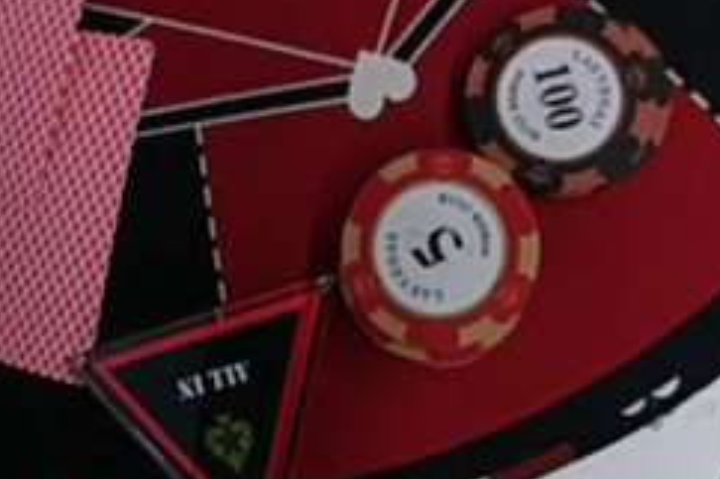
From this photo, how wide is the chip at column 438, row 269? Use a full sentence. In reality, the chip at column 438, row 269 is 0.04 m wide.
